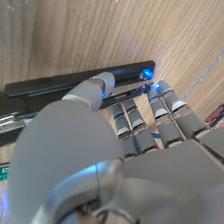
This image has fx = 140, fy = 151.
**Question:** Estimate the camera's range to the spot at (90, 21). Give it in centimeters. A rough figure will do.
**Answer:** 12

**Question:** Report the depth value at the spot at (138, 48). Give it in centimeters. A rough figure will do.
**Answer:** 15

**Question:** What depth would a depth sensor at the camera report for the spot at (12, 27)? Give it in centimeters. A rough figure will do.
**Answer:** 10

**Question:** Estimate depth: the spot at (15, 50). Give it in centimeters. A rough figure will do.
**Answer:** 11

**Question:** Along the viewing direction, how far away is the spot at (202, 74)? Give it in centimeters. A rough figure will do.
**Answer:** 25

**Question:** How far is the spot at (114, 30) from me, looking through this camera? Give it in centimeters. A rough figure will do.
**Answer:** 13

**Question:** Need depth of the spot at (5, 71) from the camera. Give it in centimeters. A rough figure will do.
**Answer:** 12

